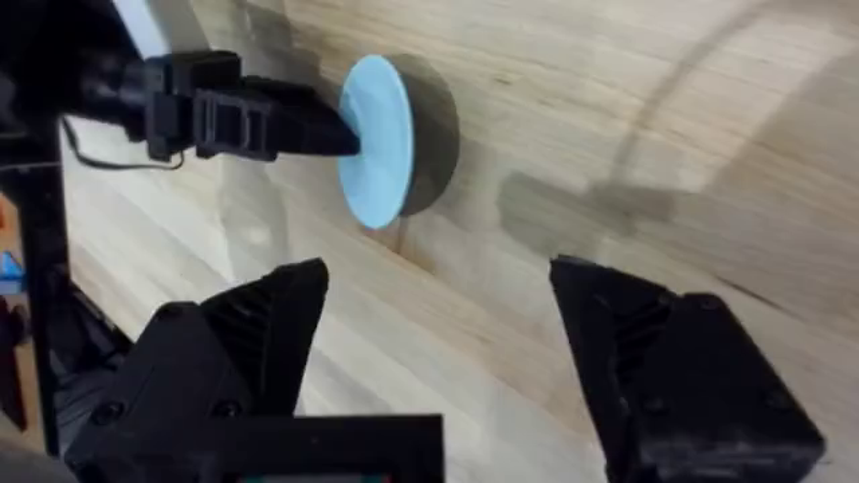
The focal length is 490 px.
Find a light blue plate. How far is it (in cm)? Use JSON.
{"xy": [373, 99], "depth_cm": 33.1}
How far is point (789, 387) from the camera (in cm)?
24.6
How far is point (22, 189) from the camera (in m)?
1.06
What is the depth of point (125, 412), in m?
0.12
